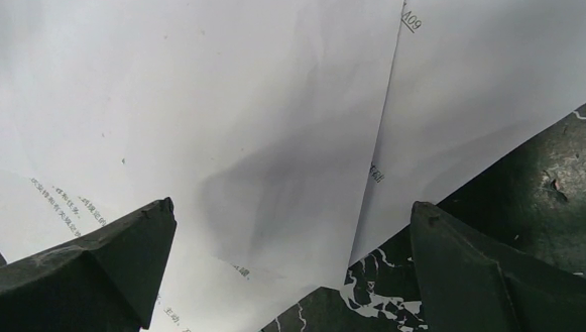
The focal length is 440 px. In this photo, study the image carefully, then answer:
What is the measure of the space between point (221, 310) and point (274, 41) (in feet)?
0.383

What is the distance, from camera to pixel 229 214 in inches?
7.05

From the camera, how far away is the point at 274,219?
6.78 inches

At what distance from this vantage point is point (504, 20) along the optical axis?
0.126m

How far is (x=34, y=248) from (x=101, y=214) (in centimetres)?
5.4

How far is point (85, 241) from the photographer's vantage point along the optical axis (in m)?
0.103

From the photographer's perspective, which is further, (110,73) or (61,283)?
(110,73)

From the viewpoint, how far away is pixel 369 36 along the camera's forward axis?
0.141m

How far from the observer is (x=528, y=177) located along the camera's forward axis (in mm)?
136

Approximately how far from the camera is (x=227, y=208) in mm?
179

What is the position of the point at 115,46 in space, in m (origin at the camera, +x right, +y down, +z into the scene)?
(-0.072, -0.048, 0.179)

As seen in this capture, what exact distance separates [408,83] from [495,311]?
81 mm

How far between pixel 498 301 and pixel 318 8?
0.106 metres

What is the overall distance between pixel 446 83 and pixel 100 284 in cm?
11.2

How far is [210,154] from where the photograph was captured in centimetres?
17.5

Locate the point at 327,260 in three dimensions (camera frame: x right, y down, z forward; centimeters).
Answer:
(1.3, 3.7, 17.0)

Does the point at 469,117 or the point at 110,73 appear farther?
the point at 110,73

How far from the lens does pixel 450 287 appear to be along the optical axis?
10.6 centimetres

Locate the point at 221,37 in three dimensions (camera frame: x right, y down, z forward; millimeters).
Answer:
(-26, -47, 160)

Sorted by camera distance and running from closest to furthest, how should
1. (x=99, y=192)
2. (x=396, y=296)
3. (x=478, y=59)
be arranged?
(x=478, y=59) → (x=396, y=296) → (x=99, y=192)

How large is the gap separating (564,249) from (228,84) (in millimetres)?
129

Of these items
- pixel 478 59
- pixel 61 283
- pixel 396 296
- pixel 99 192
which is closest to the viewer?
pixel 61 283

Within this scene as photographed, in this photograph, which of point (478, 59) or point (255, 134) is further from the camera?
point (255, 134)
